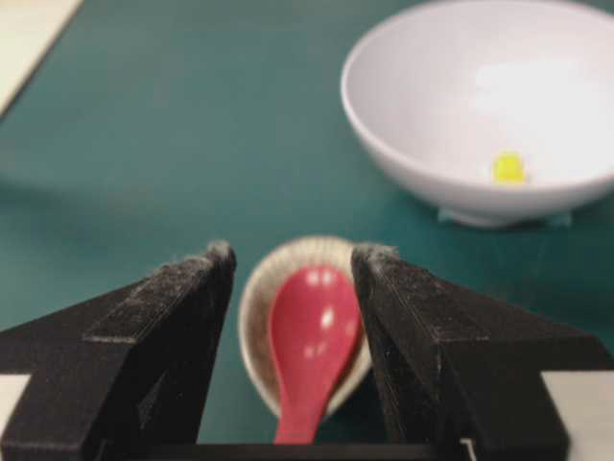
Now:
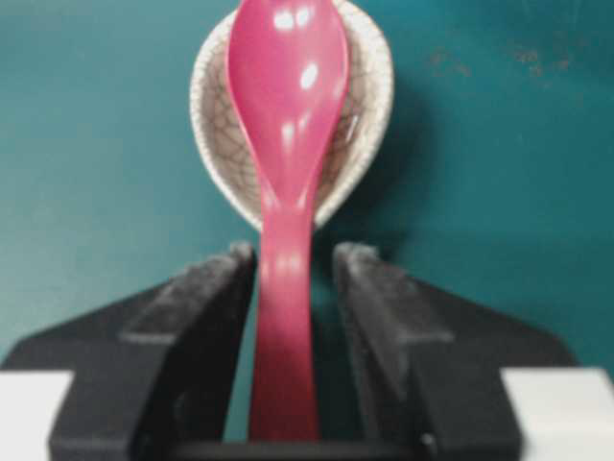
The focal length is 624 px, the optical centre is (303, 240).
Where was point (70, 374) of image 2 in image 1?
on the gripper
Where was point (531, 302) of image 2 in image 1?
out of view
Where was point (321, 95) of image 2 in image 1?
[335, 319]
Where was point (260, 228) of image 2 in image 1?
[280, 417]
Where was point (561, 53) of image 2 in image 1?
[525, 296]
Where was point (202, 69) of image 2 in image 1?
[251, 292]
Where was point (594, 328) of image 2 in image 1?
out of view
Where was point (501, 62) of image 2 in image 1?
hidden
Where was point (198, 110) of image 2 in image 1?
[244, 323]
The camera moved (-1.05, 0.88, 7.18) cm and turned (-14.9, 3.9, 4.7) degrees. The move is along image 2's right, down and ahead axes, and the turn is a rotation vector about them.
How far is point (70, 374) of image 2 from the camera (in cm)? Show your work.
Match in image 1: it moves with the camera, so can't triangulate
Depth ~ 7.9 cm
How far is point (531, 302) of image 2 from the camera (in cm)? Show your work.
Match in image 1: out of view, so can't triangulate
Depth ~ 18.7 cm
